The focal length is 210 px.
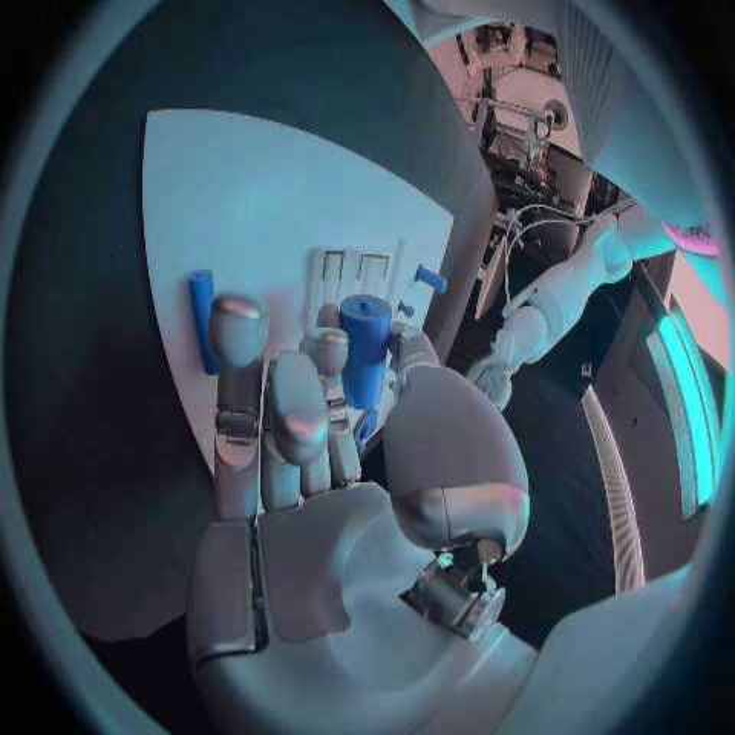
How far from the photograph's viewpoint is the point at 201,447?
0.434 feet

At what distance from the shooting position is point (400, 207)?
0.20m

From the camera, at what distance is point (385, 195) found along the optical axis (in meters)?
0.18

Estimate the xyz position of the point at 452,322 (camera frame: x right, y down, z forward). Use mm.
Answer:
(276, -109, 602)

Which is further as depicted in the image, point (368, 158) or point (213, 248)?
point (368, 158)

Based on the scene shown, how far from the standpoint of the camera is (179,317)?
9.2cm

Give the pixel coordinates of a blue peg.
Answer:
(366,349)

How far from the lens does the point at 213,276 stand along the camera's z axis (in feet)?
0.33

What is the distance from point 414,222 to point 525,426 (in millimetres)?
1713

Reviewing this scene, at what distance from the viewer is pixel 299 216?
12.6 cm

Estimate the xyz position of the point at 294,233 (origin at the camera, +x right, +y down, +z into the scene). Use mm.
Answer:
(-48, -75, 129)

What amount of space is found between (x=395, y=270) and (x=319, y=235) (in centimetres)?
12.2

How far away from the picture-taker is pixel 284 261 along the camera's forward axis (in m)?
0.13

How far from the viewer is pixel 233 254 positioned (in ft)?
0.34

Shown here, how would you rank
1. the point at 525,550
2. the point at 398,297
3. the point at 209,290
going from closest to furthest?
the point at 209,290
the point at 398,297
the point at 525,550

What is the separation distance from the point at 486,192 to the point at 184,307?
616 millimetres

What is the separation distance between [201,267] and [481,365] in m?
0.45

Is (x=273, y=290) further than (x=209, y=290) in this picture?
Yes
